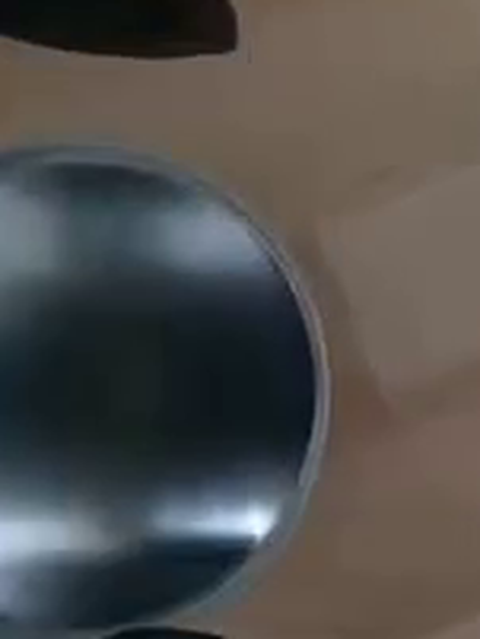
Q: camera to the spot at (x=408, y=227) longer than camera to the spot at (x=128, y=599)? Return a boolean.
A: true
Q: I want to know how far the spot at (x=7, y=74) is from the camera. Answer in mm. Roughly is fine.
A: 237
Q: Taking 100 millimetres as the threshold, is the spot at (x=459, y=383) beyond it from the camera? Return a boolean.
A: true
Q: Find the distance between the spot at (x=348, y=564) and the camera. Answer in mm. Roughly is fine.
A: 227
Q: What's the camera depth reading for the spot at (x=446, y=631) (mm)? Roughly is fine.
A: 225
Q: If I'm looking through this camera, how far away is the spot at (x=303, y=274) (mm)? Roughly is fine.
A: 230
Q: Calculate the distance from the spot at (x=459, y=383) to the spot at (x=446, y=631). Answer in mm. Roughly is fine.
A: 54
